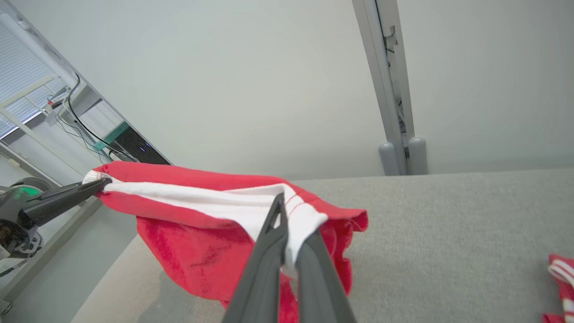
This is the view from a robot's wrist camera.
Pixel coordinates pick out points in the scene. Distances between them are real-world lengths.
From the spot at 105,138 to the spot at 341,57 it is 148.7 cm.
In this image, the depth of the spot at 510,167 is roughly 49.9 cm.
Taking depth into account, the spot at 510,167 and the spot at 483,80 are 23.7 cm apart.
Measured from the camera, the spot at 330,42 is 46.2 cm away.
Along the camera's viewing axis, the spot at 341,57 is 47.6 cm out.
Between the spot at 379,151 and the spot at 359,256, the lens is nearest to the spot at 359,256.
In camera coordinates, the spot at 483,80 has a depth of 40.9 cm.
